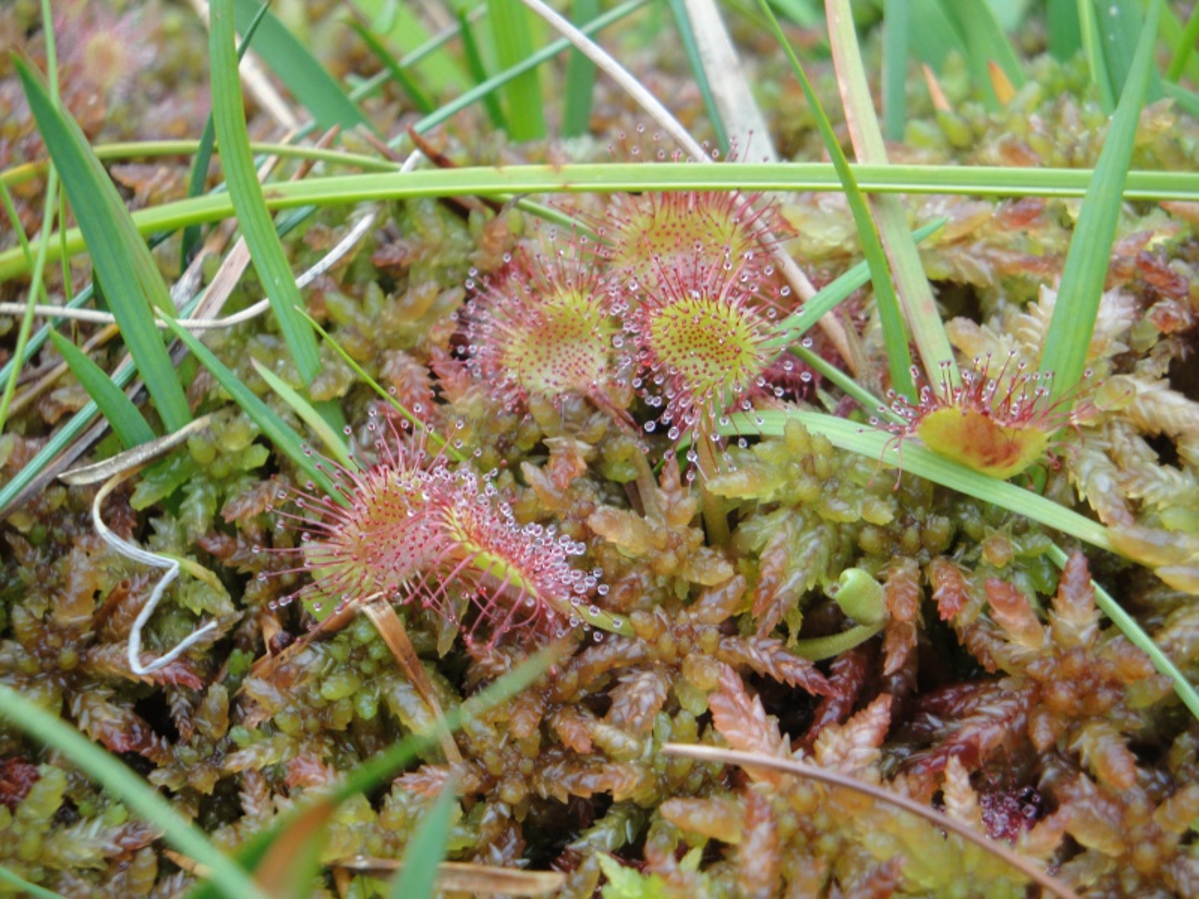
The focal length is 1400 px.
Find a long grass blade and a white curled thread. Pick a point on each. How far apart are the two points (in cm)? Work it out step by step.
Long grass blade: pixel (111, 249), depth ≈ 10.4 cm
White curled thread: pixel (153, 595), depth ≈ 10.2 cm
Difference across the image ≈ 2.6 cm
Depth difference = 10.4 − 10.2 = 0.2 cm
Distance = √(difference across the image² + depth difference²) = √(2.6² + 0.2²) = 2.6 cm
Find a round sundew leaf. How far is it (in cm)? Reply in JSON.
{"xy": [982, 441], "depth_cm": 9.8}
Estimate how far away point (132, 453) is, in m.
0.110
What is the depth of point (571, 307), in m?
0.108
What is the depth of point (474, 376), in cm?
11.3
